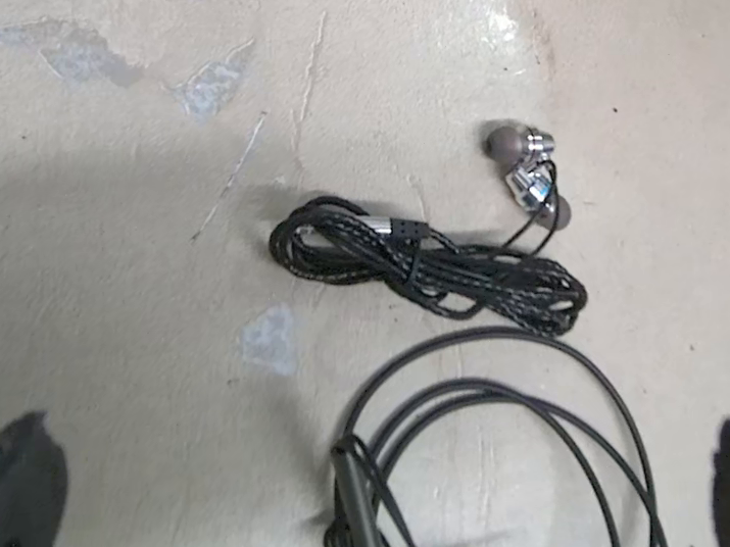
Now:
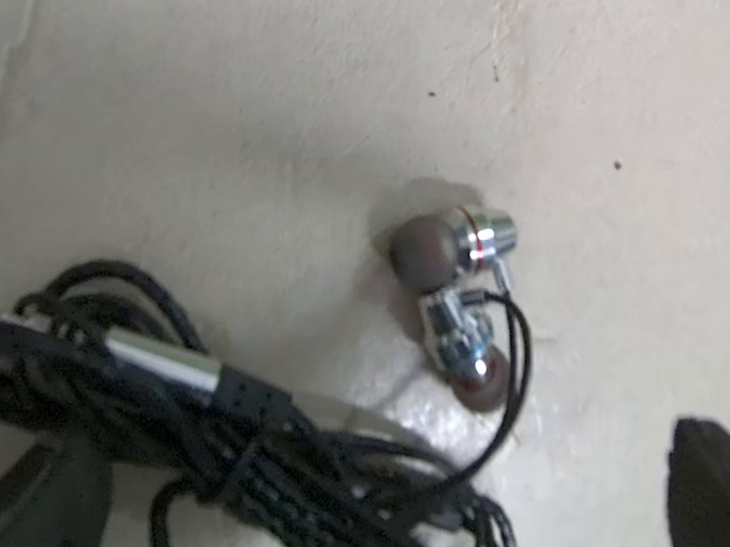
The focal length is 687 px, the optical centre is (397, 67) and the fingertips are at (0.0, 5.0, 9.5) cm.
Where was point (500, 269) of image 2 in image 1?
[554, 159]
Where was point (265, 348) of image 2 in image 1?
[436, 190]
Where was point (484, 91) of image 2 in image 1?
[532, 68]
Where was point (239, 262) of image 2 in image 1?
[421, 146]
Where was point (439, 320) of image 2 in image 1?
[517, 184]
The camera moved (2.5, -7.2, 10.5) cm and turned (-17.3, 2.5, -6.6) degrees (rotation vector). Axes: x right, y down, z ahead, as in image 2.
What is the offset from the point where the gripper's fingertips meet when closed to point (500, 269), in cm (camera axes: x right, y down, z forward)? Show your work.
Same point in image 1: (554, 159)
Lens distortion: small
Corrected for the turn = (554, 159) rotated by (17.3, -2.5, 6.6) degrees = (523, -34)
Shift in y = -34 - 269 = -303 px
Pixels from centre = -34 - 67 = -101 px
Depth = (focal length * move down - pixels from centre * move ahead) / shift = (687 * (-7.2) - (-101) * 10.5) / (-303) = (-4946.4 - (-1060.5)) / (-303) = -3885.9 / (-303) = 12.8 cm
Right of the camera ~ 1.9 cm
Down from the camera ~ 3.5 cm
From the fingertips = (right, down, depth) - fingertips = (1.9, 3.5, 12.8) - (0.0, 5.0, 9.5) = (1.9, -1.5, 3.3) cm
Between the fingers? no
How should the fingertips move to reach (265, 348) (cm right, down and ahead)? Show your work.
Same point in image 1: (436, 190)
Lens distortion: small
Corrected for the turn = (436, 190) rotated by (17.3, -2.5, 6.6) degrees = (403, -17)
Shift in y = -17 - 348 = -365 px
Pixels from centre = -17 - 67 = -84 px
Depth = (focal length * move down - pixels from centre * move ahead) / shift = (687 * (-7.2) - (-84) * 10.5) / (-365) = (-4946.4 - (-882)) / (-365) = -4064.4 / (-365) = 11.1 cm
Right of the camera ~ -2.1 cm
Down from the camera ~ 4.3 cm
From the fingertips = (right, down, depth) - fingertips = (-2.1, 4.3, 11.1) - (0.0, 5.0, 9.5) = (-2.1, -0.7, 1.6) cm
Between the fingers? no
